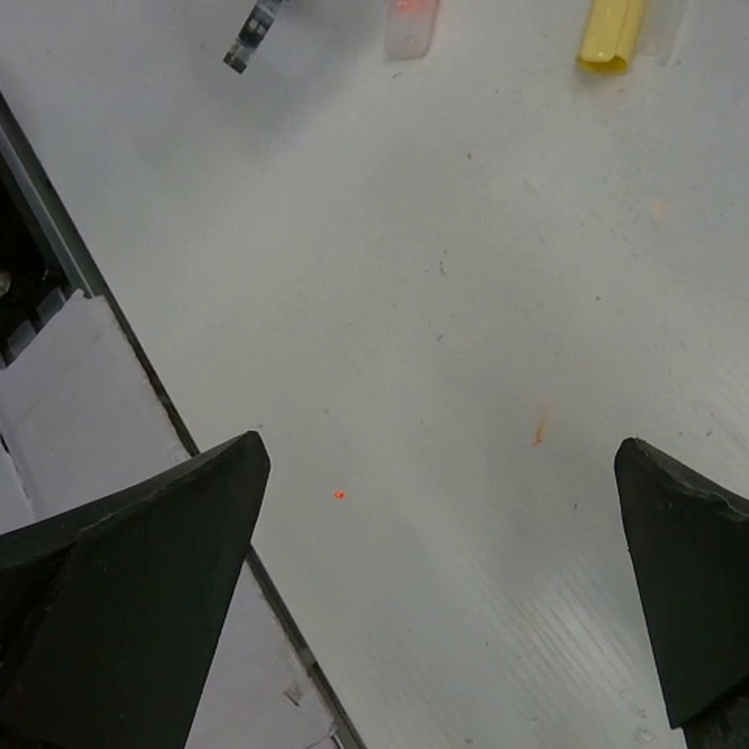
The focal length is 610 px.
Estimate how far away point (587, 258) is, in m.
0.262
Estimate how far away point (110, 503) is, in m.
0.099
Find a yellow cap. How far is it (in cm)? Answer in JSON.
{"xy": [609, 39], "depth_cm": 26.0}
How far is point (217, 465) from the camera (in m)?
0.123
